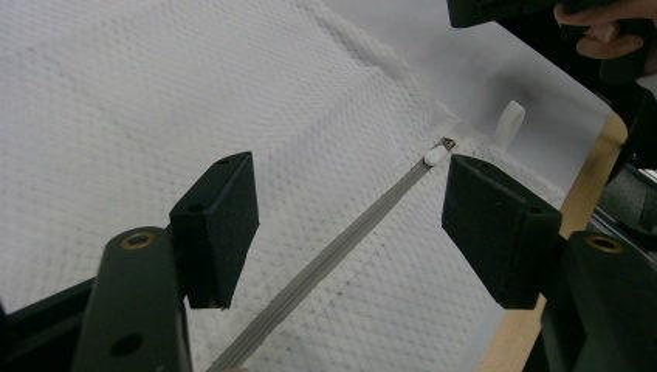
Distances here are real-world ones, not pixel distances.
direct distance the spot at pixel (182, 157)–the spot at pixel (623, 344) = 19.5 cm
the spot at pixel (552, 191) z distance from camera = 25.2 cm
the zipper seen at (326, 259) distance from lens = 18.5 cm
